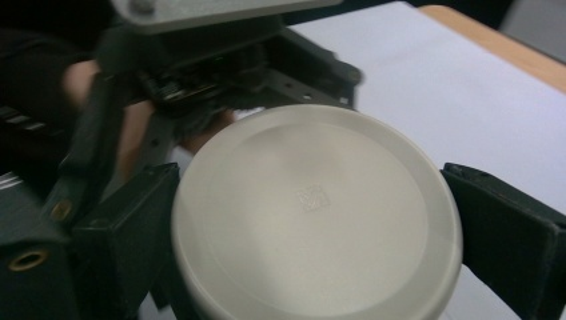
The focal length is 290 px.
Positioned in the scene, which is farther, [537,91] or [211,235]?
[537,91]

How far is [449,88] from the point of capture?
35.9cm

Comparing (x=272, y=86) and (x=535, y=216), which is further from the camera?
(x=272, y=86)

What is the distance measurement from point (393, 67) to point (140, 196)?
394 mm

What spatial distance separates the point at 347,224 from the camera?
0.07 meters

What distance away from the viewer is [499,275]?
70 millimetres

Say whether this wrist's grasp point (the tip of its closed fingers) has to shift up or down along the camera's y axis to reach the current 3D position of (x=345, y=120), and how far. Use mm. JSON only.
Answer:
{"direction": "up", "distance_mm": 19}

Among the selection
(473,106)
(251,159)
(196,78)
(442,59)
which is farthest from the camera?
(442,59)

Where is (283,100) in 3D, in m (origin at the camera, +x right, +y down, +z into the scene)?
(0.000, -0.026, 0.126)

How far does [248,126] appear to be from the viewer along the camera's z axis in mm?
91

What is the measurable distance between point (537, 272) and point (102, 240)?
89mm

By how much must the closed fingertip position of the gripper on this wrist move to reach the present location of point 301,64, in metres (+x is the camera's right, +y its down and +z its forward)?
(0.000, -0.051, 0.024)

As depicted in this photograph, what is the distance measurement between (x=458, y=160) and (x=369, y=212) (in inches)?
10.29

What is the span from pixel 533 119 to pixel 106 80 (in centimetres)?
40.5

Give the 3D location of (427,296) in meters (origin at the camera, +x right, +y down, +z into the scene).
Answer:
(0.032, 0.030, 0.063)

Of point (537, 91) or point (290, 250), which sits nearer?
point (290, 250)

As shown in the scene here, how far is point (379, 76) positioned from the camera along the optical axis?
0.38 m

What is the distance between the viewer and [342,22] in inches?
18.67

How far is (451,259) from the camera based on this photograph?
2.67 inches

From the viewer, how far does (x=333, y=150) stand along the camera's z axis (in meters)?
0.09

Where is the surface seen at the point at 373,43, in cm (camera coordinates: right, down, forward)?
(13.5, -17.3, 43.1)

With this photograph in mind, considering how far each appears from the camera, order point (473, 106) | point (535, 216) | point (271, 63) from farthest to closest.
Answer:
point (473, 106) > point (271, 63) > point (535, 216)

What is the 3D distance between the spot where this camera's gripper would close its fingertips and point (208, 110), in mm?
48

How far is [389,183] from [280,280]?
0.04m

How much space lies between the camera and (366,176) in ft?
0.27

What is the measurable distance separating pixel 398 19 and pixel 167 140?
49.2cm

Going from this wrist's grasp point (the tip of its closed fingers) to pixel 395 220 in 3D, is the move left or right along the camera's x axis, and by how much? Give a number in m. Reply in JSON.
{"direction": "right", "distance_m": 0.020}
